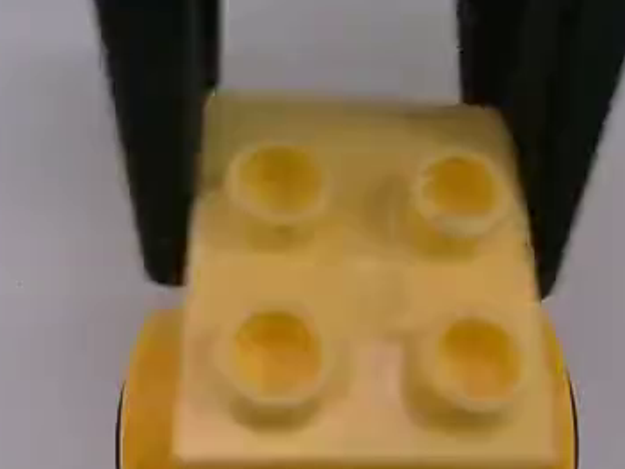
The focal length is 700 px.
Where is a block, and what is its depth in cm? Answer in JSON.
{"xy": [364, 357], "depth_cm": 6.0}
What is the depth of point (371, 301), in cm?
6.2
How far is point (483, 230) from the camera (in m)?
0.06
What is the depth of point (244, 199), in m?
0.06
